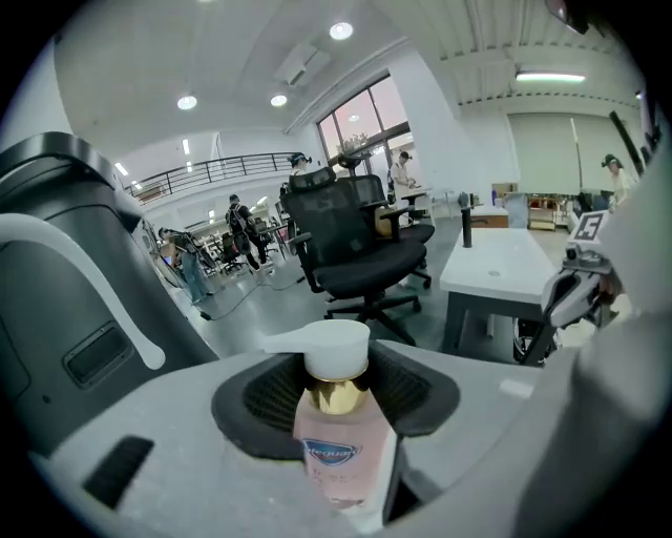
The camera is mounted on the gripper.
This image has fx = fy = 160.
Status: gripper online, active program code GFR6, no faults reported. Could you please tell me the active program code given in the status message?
GFR6
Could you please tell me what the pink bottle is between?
The two dark gripper fingers.
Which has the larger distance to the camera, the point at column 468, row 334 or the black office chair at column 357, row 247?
The black office chair at column 357, row 247
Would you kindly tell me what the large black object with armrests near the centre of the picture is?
It is a black office chair with wheels.
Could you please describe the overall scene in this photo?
This is a wide fisheye view of a bright, spacious indoor workspace with white walls, ceiling lights and a railing along an upper level. In the foreground, dark gripper fingers are around a pink bottle with a white pump top on a pale surface. Behind it are black office chairs, a white table and several people in the background.
